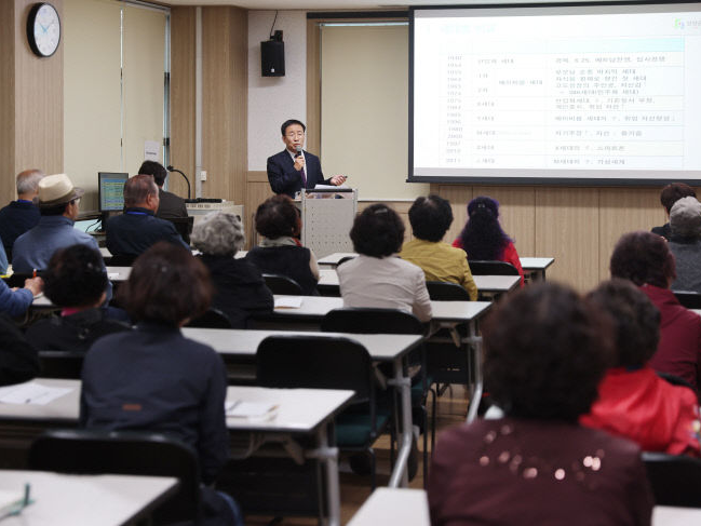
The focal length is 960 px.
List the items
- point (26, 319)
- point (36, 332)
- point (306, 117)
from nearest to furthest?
point (36, 332), point (26, 319), point (306, 117)

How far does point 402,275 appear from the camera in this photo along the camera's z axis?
4.00m

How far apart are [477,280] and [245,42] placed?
5231mm

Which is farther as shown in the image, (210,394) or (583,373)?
(210,394)

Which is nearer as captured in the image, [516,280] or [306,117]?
[516,280]

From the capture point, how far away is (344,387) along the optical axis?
3146 millimetres

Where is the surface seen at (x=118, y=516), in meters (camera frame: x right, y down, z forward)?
(-0.40, 0.43, 1.64)

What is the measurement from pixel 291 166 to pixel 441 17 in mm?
2272

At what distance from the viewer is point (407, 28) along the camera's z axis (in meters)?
9.53

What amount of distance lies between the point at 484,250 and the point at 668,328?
2883mm

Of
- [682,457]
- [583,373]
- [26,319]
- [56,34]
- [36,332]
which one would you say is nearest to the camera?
[583,373]

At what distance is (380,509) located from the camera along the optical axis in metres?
1.80

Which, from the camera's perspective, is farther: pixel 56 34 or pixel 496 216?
pixel 56 34

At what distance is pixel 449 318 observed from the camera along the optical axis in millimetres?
4044

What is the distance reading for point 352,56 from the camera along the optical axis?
9703 mm

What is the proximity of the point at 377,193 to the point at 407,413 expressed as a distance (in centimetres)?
641

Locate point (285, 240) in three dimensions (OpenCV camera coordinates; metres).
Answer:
(-0.32, -0.11, 4.77)

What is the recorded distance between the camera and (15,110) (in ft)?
24.4

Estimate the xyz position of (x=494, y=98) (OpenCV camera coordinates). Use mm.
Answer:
(1355, -1549, 9088)

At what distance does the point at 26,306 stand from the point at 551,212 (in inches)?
237

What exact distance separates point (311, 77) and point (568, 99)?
2558mm

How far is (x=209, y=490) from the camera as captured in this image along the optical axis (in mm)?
2240

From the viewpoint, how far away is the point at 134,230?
5685 mm
